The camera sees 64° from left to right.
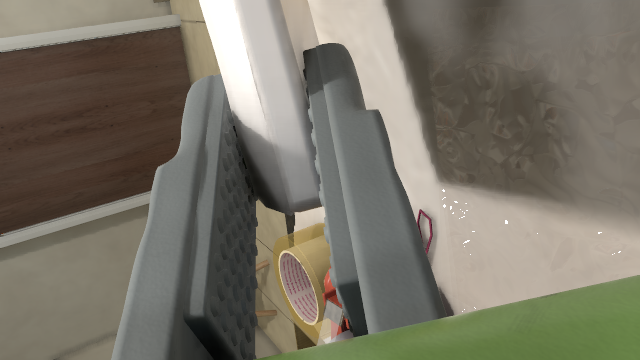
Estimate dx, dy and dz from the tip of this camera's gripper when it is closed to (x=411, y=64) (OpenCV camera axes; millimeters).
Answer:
(76, -50, 216)

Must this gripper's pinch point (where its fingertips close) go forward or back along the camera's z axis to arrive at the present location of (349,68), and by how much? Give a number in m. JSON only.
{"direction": "back", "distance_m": 0.031}

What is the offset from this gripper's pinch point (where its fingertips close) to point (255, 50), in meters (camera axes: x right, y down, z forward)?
(-0.001, 0.004, -0.037)

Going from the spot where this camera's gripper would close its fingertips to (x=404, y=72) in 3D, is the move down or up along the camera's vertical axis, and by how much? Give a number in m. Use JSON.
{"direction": "up", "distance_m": 0.046}

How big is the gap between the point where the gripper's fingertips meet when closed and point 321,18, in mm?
315

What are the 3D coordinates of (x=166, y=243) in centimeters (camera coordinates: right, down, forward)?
(-2.5, 1.0, 8.3)

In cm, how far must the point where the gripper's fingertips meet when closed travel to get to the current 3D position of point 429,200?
26.3

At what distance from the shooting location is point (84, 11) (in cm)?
236.8

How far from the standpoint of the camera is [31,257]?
2.542 meters

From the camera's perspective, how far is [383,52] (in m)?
0.381

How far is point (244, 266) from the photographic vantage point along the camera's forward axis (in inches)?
3.76

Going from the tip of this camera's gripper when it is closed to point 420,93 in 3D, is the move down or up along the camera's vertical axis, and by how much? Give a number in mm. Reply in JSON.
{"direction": "up", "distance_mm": 29}

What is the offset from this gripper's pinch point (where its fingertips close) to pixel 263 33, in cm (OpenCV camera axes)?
(0.0, 0.1, -3.7)

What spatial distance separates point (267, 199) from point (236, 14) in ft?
0.128

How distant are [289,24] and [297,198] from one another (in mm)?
39

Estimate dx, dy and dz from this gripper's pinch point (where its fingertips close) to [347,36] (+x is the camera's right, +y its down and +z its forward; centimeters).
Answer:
(3.4, -8.3, 26.6)

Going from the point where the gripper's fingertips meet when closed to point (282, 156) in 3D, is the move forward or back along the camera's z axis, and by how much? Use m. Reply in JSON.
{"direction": "back", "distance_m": 0.036}

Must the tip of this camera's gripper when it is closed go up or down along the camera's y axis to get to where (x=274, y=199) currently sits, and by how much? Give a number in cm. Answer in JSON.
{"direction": "down", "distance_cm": 3.5}

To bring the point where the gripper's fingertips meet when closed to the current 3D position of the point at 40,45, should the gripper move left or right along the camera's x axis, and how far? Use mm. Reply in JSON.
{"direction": "left", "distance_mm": 1200}
